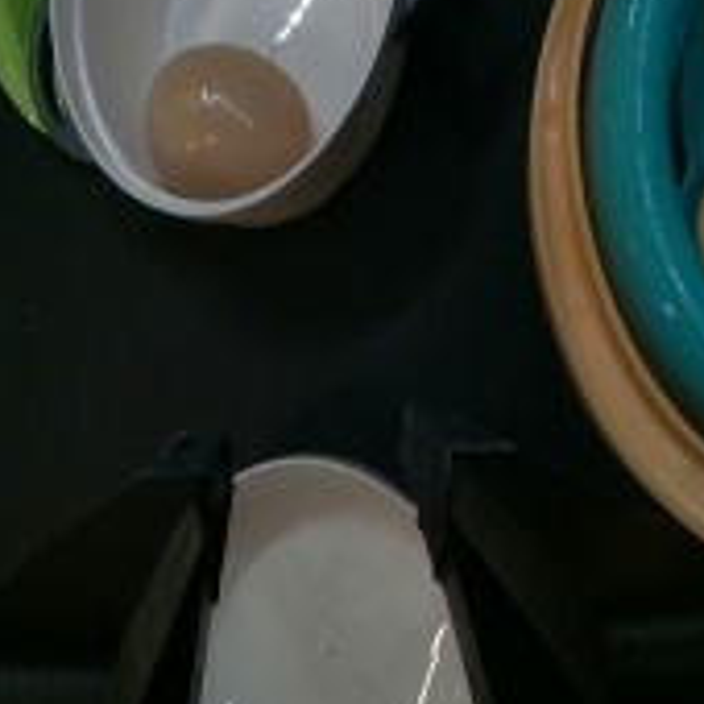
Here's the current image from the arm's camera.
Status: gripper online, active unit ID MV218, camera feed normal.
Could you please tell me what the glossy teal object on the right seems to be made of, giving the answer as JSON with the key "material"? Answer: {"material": "plastic"}
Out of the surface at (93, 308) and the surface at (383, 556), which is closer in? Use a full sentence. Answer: Of the surface at (93, 308) and the surface at (383, 556), the camera is closer to the surface at (383, 556).
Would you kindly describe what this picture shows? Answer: A gripper's two dark jaws are positioned around a pale round item on a dark surface, with a white container holding a brown rounded object at the upper left and a teal object with an orange rim beside it at the right.
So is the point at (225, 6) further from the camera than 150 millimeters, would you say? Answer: yes
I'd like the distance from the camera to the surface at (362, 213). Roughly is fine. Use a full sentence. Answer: The estimated depth of the surface at (362, 213) from the camera is 232 millimeters.
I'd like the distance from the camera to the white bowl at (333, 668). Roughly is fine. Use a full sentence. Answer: The distance from the camera to the white bowl at (333, 668) is 225 millimeters.
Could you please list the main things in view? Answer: White containers, brown rounded object, orange-rimmed item, teal object, gripper jaws
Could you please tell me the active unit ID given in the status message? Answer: MV218
